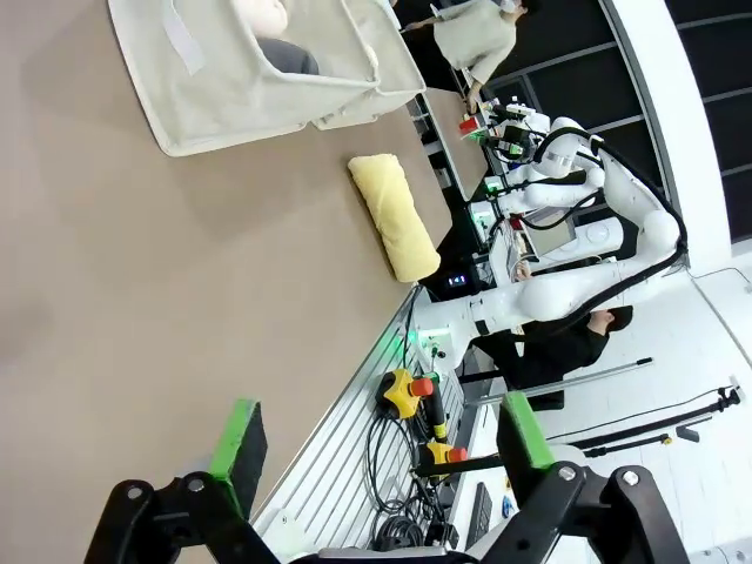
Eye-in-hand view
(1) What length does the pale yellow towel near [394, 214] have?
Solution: Roughly 216 mm
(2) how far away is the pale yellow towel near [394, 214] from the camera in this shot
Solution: Roughly 662 mm
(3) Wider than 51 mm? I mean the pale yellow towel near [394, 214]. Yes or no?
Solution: Yes
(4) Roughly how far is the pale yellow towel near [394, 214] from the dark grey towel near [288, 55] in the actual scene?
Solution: Roughly 299 mm
